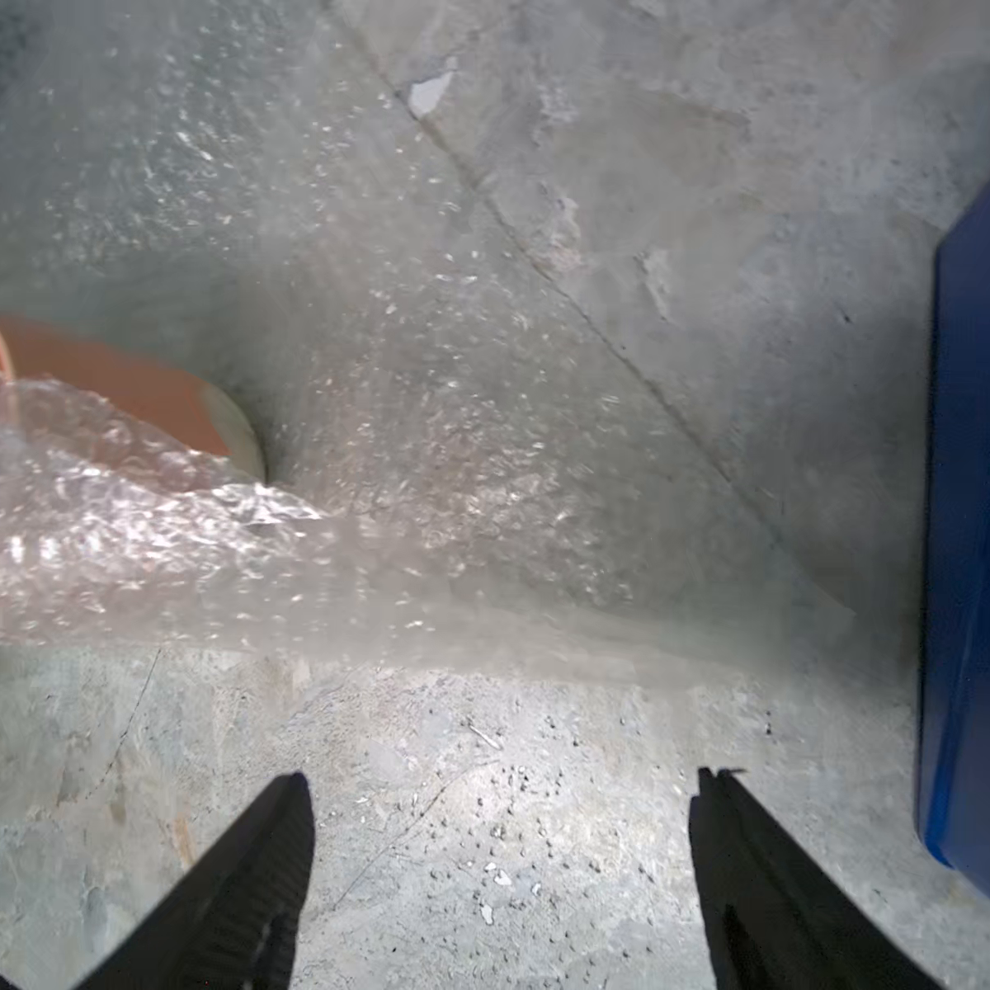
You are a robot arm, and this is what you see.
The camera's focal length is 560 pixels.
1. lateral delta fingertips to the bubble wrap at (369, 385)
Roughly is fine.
Probably 5 centimeters to the left.
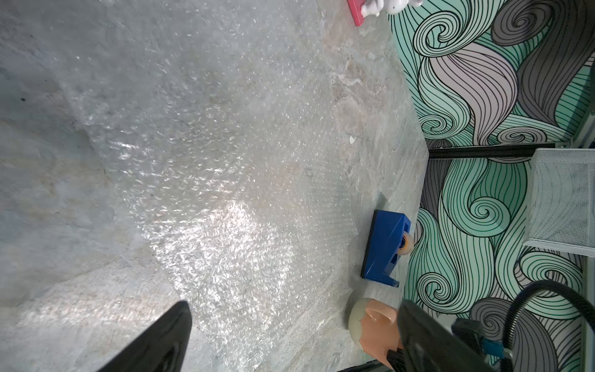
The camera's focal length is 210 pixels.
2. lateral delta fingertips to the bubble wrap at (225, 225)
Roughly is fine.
Probably 7 centimeters to the left.
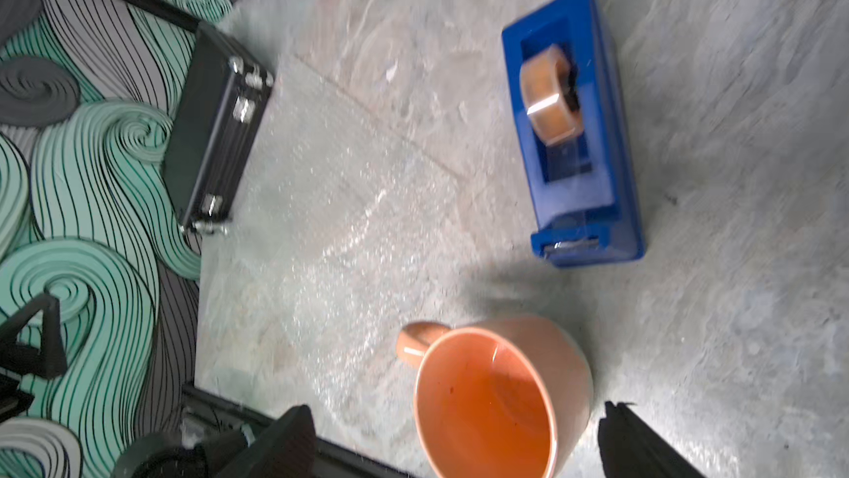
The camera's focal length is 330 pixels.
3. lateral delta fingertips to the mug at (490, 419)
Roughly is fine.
Probably 3 centimeters to the right.
